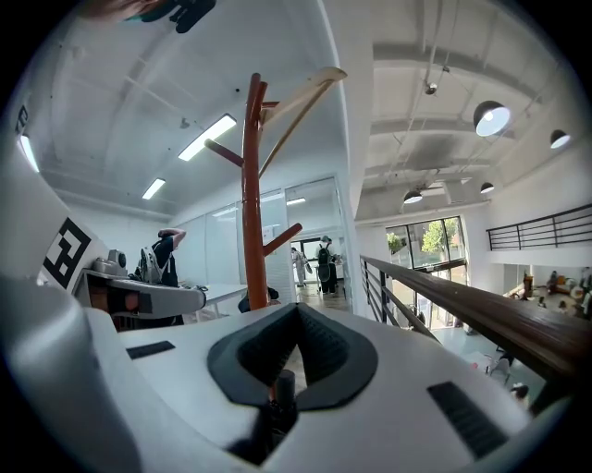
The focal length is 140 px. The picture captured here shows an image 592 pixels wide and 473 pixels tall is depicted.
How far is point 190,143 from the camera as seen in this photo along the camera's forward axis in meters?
1.55

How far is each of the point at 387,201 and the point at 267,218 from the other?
3.92 meters

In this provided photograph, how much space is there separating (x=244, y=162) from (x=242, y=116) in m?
2.78

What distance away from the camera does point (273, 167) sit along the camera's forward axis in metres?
2.56

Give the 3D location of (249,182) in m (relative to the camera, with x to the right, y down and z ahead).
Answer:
(-0.086, -0.094, 0.229)

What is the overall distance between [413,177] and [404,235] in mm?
1926

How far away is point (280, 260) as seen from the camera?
7.552ft

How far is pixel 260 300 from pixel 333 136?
9.487ft

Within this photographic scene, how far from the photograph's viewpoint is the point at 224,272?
9.069 ft

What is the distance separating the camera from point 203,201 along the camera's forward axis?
10.649 feet

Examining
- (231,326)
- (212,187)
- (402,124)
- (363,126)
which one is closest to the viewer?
(231,326)

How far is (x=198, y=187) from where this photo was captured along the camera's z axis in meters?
3.35

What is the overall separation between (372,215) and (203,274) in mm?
5201

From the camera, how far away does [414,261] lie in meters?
3.88

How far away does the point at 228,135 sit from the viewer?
224.0cm

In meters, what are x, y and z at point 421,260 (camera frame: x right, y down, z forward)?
(4.188, 0.831, 3.798)

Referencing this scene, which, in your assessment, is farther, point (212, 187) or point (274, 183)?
point (212, 187)

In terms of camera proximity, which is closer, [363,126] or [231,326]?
[231,326]

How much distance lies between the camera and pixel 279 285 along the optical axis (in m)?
2.25

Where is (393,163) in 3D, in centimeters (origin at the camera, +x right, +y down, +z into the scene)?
(252.4, -192.4, 302.1)

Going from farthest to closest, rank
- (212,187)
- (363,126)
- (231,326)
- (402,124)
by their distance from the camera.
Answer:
(212,187)
(402,124)
(363,126)
(231,326)

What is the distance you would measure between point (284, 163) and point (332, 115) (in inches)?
50.42

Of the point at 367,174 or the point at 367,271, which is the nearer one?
the point at 367,271
